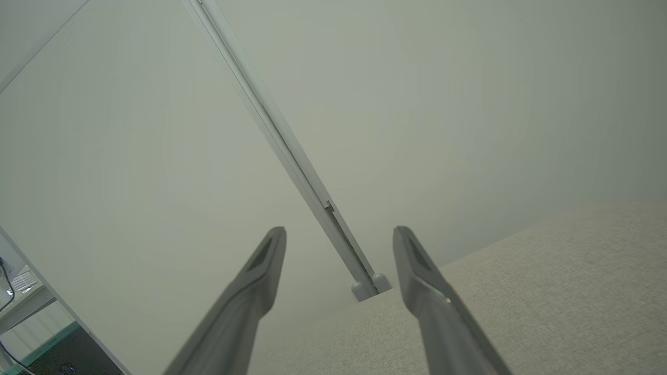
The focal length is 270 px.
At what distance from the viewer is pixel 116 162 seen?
2.467 ft

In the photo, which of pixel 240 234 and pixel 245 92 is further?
pixel 240 234

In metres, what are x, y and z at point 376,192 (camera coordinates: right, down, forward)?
(0.112, 0.014, 0.706)

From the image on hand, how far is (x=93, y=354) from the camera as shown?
5.508 ft

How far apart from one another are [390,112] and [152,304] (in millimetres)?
953

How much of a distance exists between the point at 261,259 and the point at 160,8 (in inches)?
32.72

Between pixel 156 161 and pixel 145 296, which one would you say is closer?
pixel 156 161

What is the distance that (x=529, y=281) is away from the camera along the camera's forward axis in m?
0.30

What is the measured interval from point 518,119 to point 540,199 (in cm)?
21.7

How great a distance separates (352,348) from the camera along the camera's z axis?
1.127 feet

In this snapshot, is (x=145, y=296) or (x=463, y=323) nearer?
(x=463, y=323)

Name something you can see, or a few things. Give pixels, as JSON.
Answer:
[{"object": "cable", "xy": [13, 292]}]

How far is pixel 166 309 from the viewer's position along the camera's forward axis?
0.85m

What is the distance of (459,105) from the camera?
2.107 feet

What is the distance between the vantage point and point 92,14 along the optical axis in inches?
26.44

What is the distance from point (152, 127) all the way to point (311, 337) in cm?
67.7

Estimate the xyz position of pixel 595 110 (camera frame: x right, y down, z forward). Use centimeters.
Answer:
(61.2, -18.2, 61.0)

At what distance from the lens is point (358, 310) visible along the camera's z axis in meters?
0.43
